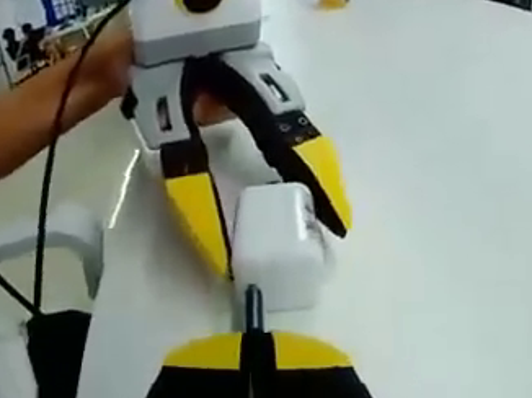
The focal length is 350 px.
Measured across, the white adapter at (279,242) comes to 4 centimetres.
The camera depth at the white adapter at (279,242) is 14 centimetres.
